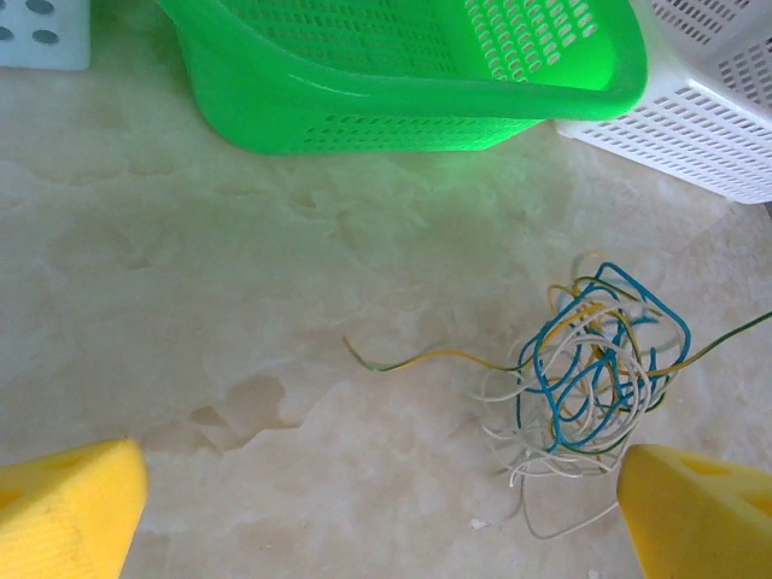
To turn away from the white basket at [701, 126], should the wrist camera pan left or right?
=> left
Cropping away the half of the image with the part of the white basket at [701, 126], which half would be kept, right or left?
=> left
